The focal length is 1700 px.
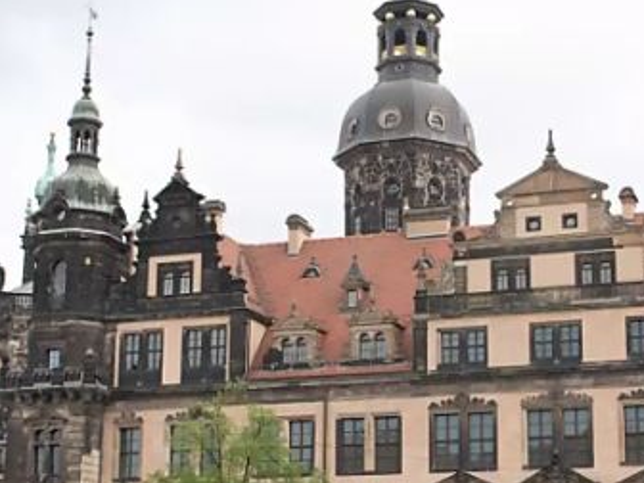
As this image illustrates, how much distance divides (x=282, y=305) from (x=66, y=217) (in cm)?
726

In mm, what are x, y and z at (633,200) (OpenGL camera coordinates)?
(9042, 1193, -48849)

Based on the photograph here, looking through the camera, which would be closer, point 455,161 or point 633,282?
point 633,282

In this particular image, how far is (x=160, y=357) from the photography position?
5113 centimetres

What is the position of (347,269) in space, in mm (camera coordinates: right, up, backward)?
(821, -874, -53436)

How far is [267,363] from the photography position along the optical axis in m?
50.7

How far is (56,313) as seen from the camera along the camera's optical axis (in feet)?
171

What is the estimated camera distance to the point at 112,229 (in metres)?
53.4

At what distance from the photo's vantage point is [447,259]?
168 ft

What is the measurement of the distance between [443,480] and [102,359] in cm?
1138

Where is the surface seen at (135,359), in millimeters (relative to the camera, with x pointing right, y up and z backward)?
(-5595, -3535, -51394)

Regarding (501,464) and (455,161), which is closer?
(501,464)

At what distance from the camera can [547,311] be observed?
46652 mm

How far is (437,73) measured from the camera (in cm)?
7533

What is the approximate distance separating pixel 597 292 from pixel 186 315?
1261cm

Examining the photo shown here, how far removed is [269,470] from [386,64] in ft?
113

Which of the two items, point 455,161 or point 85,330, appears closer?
point 85,330

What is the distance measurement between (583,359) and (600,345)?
61cm

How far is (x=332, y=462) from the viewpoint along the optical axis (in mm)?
48497

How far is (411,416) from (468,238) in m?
5.36

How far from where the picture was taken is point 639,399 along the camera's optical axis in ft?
149
